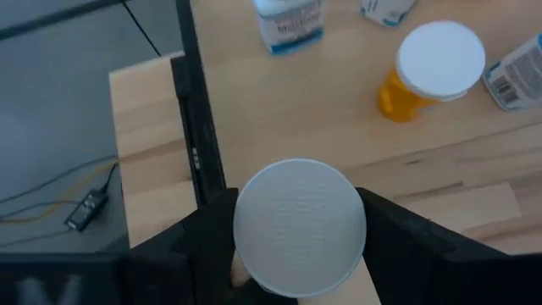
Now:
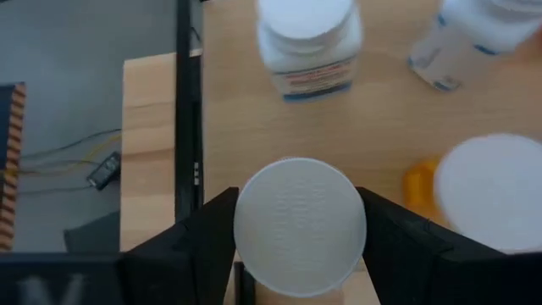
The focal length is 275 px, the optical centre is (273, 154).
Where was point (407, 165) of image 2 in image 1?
[376, 88]
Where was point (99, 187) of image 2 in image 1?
[80, 229]
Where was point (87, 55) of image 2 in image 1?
[51, 97]
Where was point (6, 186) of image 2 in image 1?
out of view
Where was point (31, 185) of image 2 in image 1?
[2, 240]
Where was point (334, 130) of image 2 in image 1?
[315, 73]
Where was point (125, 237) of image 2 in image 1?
[134, 234]
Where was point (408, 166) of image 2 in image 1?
[377, 88]
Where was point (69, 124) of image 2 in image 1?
[39, 169]
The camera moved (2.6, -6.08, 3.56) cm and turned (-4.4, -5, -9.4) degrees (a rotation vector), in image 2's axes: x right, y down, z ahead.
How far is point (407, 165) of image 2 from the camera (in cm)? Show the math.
Match in image 1: (376, 88)
Lens distortion: small
Without the rotation = (376, 88) rotated by (4.4, 5, 9.4) degrees = (419, 83)
Shift in y = 83 - 165 = -82 px
Pixels from centre = 83 - 154 = -71 px
Depth = (focal length * move down - pixels from centre * move ahead) / shift = (275 * (-6.08) - (-71) * 3.56) / (-82) = (-1672 - (-252.76)) / (-82) = -1419.24 / (-82) = 17.3 cm
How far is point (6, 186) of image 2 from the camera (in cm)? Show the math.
Match in image 1: out of view, so can't triangulate
Estimated depth ≈ 144.8 cm
